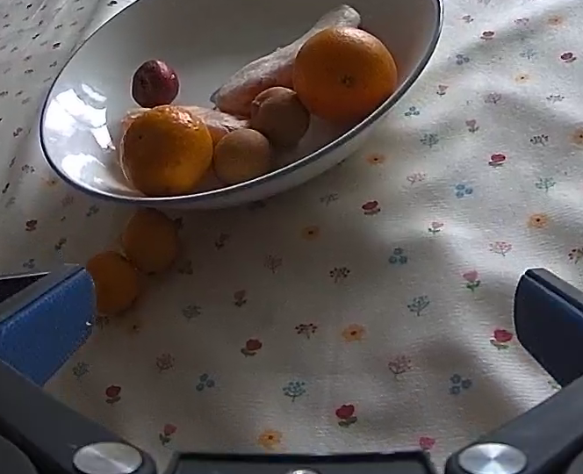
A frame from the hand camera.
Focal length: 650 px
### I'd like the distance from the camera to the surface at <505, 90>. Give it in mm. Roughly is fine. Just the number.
286

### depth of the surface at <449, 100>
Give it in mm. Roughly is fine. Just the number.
294

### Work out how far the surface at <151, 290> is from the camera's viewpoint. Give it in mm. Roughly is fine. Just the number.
272

